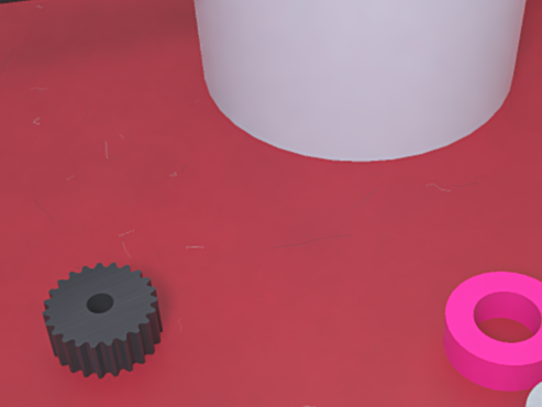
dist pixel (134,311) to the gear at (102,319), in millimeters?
15 mm
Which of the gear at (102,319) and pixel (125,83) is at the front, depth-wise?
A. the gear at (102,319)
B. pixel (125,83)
A
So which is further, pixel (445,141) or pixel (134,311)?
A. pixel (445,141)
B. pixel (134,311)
A
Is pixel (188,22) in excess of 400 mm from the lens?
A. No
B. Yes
B
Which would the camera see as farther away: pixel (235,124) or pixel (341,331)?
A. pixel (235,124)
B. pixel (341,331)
A
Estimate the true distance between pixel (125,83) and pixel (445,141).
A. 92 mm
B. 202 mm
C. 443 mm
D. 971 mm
B
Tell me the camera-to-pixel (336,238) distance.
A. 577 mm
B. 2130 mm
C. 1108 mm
A
